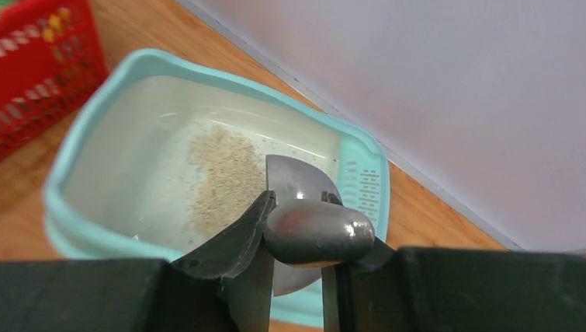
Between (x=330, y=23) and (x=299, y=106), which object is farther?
(x=330, y=23)

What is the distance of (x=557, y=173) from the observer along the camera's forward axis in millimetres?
506

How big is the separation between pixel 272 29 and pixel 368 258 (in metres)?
0.669

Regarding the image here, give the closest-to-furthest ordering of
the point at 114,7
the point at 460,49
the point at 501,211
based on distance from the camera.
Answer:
the point at 460,49 < the point at 501,211 < the point at 114,7

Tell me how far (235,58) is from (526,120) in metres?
0.548

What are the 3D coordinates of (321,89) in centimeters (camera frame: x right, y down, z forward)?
(6.2, -16.2, 70.6)

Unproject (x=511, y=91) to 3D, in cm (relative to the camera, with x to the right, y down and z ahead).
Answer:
(30.9, -10.5, 46.1)

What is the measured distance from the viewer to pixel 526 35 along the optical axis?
0.402m

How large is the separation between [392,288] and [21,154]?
27.27 inches

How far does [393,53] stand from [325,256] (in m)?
0.521

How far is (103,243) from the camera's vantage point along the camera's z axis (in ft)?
1.243

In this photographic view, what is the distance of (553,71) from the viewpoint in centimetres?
41.1

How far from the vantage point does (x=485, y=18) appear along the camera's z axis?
1.364 ft

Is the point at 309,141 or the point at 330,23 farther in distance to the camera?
the point at 309,141

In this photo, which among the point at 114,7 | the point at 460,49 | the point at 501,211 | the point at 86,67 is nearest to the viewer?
the point at 460,49

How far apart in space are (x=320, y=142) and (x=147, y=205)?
1.065 ft

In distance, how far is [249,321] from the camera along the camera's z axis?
81 mm

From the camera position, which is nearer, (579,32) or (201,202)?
(579,32)

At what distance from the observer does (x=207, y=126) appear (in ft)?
2.083

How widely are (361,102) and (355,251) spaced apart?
0.613 metres

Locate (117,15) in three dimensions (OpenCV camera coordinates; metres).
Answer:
(-0.373, -0.321, 0.701)

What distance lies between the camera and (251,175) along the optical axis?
2.008ft

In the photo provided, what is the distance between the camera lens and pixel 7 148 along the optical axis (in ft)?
1.752
